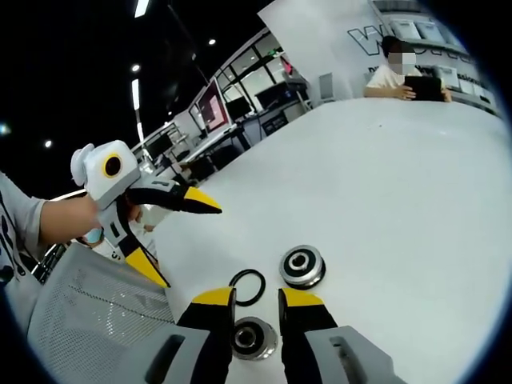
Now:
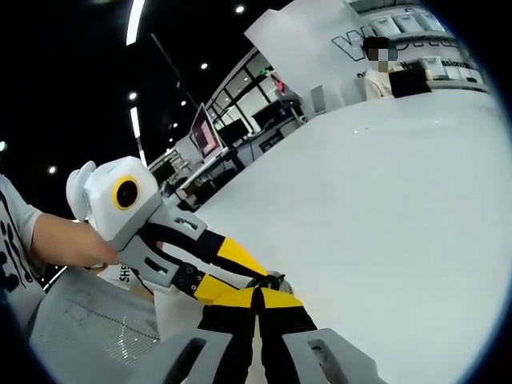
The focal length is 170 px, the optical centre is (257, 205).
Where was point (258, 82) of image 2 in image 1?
[265, 62]
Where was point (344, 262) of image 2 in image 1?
[360, 244]
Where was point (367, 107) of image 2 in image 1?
[379, 105]
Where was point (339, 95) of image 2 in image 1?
[347, 85]
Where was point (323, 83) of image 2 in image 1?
[333, 71]
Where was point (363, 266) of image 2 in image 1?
[377, 249]
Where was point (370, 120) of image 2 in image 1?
[381, 118]
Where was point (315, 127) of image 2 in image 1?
[323, 115]
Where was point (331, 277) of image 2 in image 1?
[350, 257]
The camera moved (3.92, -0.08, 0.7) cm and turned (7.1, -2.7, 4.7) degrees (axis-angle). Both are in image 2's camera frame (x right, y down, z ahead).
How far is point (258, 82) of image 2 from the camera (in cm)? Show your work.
In image 1: (265, 62)
Lens distortion: too large to triangulate
Depth ≈ 240.8 cm
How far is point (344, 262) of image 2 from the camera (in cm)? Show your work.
In image 1: (360, 244)
Lens distortion: too large to triangulate
Depth ≈ 12.9 cm
